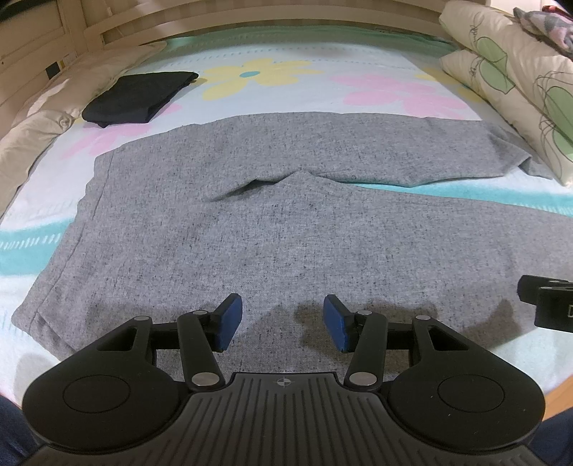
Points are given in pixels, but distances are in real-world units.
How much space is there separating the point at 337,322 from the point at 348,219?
0.482 ft

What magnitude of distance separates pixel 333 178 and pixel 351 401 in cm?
25.1

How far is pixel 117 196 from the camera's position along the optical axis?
0.29 m

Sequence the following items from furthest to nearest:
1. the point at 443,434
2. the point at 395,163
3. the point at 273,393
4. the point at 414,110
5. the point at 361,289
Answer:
the point at 414,110 > the point at 395,163 > the point at 361,289 > the point at 273,393 > the point at 443,434

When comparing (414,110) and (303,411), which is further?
(414,110)

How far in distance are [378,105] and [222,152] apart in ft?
1.01

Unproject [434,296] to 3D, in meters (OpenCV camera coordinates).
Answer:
(0.132, 0.042, 0.191)

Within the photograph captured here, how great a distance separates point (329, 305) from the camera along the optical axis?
0.428ft

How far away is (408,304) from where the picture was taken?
18.9 centimetres

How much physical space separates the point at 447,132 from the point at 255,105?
0.33 m

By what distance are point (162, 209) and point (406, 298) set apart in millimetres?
249

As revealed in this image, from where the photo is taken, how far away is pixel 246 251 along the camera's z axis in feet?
0.75

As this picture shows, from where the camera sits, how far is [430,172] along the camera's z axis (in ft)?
0.88

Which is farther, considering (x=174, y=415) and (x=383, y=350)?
(x=383, y=350)

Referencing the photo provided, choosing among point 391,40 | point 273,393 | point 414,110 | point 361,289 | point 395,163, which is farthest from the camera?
point 391,40

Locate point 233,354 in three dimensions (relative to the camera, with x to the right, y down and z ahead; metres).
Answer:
(-0.027, 0.074, 0.174)

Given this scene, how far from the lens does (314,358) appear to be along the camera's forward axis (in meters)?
0.17

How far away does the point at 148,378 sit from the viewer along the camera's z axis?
0.06 meters

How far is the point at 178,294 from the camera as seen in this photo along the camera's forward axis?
205 mm

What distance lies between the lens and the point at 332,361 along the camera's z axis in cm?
16.2

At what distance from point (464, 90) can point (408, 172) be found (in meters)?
0.52

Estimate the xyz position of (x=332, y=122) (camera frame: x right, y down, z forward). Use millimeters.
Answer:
(78, -163, 322)

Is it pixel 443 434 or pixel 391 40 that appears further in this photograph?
pixel 391 40
